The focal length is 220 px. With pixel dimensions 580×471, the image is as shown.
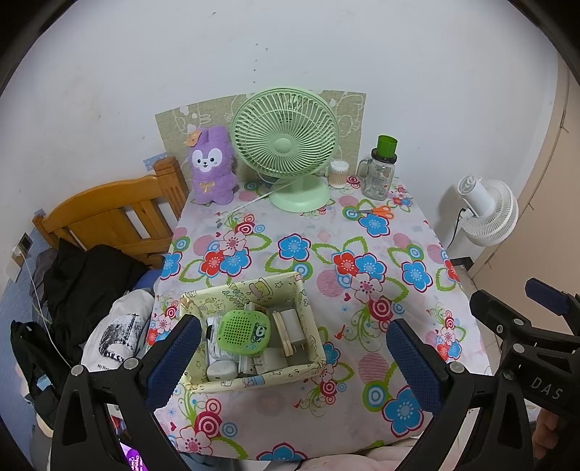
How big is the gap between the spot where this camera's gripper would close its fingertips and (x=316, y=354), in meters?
0.18

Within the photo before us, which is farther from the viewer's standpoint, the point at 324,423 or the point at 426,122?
the point at 426,122

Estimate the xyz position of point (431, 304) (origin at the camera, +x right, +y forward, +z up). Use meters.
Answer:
(0.295, 0.398, -0.109)

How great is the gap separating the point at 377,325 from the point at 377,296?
0.208 ft

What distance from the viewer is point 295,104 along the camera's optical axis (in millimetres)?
332

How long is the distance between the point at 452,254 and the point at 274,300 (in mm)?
1358

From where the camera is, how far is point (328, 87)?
0.47m

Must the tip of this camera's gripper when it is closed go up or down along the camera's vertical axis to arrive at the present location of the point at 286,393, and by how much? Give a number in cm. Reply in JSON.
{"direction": "down", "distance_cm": 19.6}

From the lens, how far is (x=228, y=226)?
1.829ft

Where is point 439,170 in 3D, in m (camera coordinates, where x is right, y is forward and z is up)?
(0.572, 0.686, 0.322)

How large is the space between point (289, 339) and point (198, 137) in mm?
545

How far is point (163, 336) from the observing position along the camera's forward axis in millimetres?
375

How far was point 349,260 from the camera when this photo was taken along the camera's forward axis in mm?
478

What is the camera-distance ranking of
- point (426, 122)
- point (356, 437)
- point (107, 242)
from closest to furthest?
point (356, 437), point (426, 122), point (107, 242)

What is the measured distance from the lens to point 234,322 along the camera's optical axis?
0.34 meters

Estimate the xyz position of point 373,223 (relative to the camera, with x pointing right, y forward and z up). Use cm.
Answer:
(21.3, 55.0, 7.7)

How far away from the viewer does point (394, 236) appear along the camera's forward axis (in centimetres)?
51.8

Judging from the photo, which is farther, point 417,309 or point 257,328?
point 417,309

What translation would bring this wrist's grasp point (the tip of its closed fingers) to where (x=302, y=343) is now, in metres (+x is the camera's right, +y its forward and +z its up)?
(0.016, 0.202, -0.108)

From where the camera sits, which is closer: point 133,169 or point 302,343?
point 302,343

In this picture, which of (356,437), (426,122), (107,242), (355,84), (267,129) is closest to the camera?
(356,437)

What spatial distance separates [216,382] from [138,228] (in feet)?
2.57

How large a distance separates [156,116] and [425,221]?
0.83m

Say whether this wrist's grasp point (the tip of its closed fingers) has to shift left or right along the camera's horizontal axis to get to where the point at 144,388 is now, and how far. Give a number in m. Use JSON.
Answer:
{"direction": "left", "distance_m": 0.054}

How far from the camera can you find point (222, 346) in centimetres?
31.7

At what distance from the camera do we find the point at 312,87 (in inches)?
18.49

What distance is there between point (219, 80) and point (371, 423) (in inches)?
31.76
